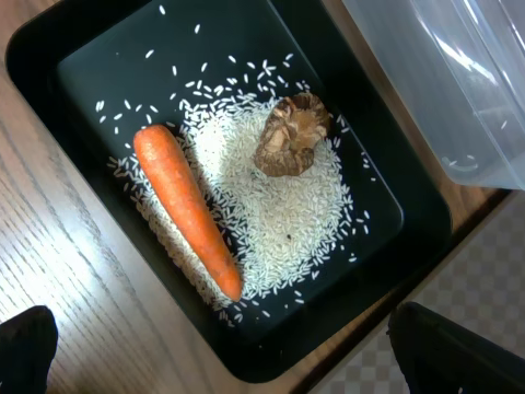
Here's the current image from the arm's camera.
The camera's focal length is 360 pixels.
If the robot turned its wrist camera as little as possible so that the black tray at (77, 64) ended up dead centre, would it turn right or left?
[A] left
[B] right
[A]
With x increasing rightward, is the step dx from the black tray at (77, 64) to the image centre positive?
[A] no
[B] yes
[B]
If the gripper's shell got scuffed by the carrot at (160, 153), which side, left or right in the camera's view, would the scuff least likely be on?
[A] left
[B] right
[B]
